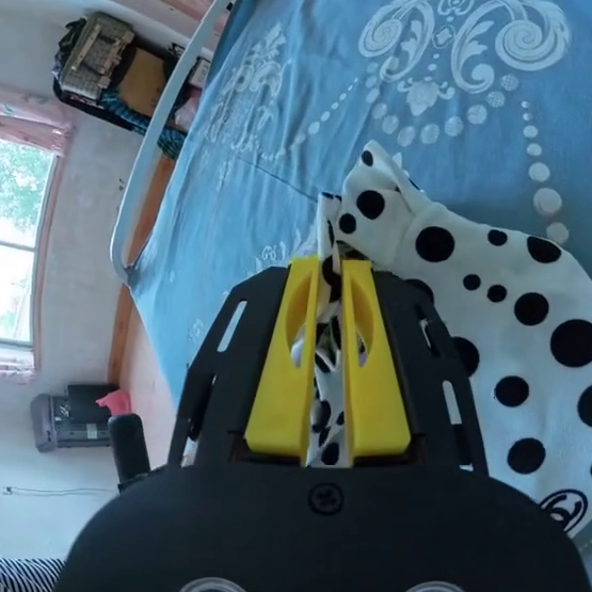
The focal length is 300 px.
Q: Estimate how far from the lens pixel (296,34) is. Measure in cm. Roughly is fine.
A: Roughly 42 cm from the viewpoint.
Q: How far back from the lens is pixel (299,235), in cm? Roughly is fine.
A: It's 36 cm away.
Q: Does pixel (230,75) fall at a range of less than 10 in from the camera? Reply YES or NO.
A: NO
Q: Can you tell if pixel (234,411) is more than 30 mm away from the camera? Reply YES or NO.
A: YES
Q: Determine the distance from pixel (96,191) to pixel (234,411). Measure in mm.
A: Estimated: 3445 mm.
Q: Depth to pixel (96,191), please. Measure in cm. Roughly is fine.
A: That's 261 cm.
